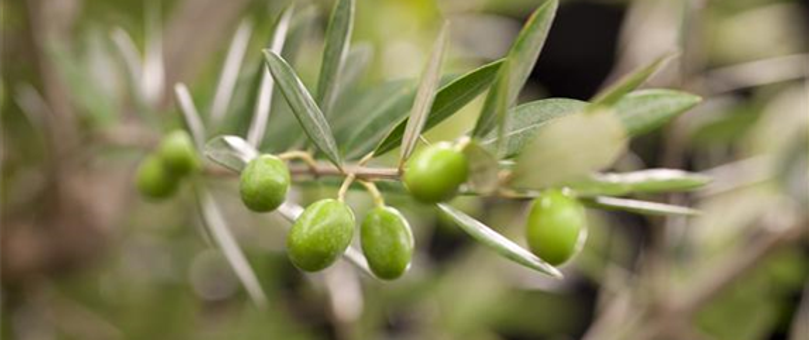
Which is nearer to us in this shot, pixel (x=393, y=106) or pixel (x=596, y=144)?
Pixel (x=596, y=144).
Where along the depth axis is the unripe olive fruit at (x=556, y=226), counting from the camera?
0.361 m.
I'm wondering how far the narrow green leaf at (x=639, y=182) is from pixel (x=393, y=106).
0.090 m.
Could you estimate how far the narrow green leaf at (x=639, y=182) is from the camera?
0.393 m.
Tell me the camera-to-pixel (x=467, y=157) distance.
0.359 m.
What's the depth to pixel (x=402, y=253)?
0.377 m.
